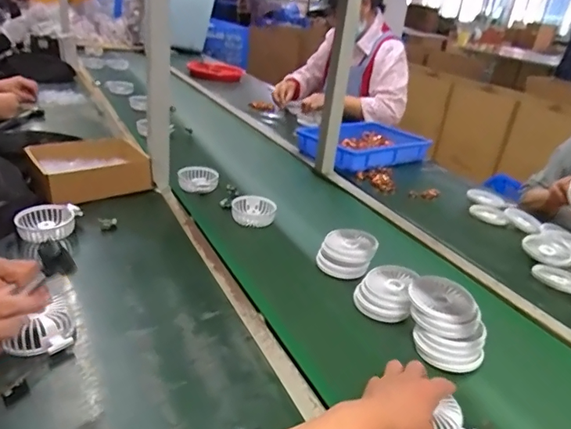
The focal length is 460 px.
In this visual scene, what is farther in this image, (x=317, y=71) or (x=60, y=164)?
(x=317, y=71)

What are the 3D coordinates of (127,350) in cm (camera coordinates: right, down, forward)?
(-20.1, 17.3, 58.6)

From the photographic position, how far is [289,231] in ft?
4.047

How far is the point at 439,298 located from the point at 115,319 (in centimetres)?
44.9

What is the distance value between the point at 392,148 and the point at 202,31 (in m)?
1.596

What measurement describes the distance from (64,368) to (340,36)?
854mm

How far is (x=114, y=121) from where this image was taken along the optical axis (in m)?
1.421

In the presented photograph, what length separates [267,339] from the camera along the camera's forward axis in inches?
24.19

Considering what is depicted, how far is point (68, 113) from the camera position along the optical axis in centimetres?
147.8

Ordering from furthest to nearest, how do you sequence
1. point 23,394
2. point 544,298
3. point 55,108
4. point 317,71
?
point 317,71, point 55,108, point 544,298, point 23,394

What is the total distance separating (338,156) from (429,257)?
0.379 meters

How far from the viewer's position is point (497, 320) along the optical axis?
0.785 metres

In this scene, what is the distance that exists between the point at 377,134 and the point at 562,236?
2.223 feet

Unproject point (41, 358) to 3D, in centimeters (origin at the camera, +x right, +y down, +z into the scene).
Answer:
(-29.6, 17.4, 55.8)

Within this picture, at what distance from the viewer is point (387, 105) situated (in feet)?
5.210

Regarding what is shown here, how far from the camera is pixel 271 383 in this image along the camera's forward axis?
0.546 meters

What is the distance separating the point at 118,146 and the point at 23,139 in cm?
21.7

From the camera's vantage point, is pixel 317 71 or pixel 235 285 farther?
pixel 317 71

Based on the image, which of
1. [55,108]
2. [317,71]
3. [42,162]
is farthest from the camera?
[317,71]

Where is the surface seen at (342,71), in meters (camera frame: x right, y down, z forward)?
(0.134, -0.338, 1.089)

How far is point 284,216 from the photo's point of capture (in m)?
1.269

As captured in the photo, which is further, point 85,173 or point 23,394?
point 85,173

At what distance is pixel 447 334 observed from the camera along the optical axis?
1.951 ft
